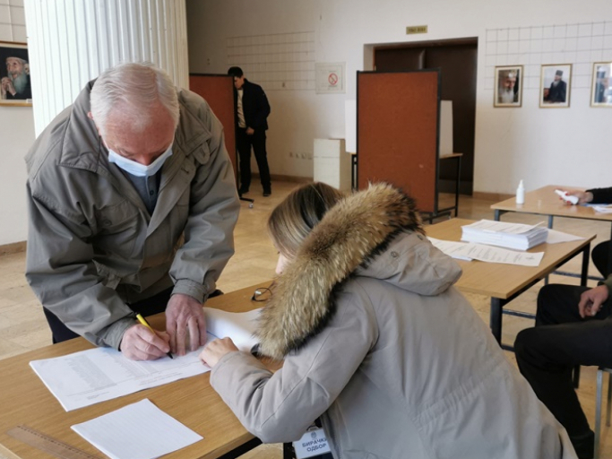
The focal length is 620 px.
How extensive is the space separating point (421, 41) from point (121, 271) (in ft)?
24.5

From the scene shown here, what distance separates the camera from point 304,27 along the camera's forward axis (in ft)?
31.3

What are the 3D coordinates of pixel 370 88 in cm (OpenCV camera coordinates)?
(67, -146, 640)

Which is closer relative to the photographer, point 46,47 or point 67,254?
point 67,254

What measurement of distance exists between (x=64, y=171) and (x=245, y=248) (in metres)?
4.22

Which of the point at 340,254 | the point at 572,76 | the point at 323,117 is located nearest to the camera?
the point at 340,254

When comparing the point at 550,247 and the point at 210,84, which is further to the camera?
the point at 210,84

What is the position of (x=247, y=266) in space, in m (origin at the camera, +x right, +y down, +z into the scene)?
(-0.47, 0.30, 5.14)

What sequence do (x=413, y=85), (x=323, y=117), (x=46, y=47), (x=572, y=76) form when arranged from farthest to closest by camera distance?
(x=323, y=117), (x=572, y=76), (x=413, y=85), (x=46, y=47)

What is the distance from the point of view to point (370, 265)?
1081mm

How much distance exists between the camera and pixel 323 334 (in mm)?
1079

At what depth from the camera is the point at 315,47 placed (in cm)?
946

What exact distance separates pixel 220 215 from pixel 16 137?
4.48 meters

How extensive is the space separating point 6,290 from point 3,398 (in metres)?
3.72

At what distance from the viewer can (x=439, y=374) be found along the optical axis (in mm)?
1106

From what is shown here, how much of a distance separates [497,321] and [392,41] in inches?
279

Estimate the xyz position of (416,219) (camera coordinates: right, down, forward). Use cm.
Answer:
(21, -2, 119)

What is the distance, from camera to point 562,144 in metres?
7.49

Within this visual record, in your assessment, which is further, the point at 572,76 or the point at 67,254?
the point at 572,76

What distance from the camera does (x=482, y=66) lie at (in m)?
7.88

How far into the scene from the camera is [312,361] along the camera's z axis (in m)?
1.08

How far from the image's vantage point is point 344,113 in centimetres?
944

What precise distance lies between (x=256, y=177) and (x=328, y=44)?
275 centimetres
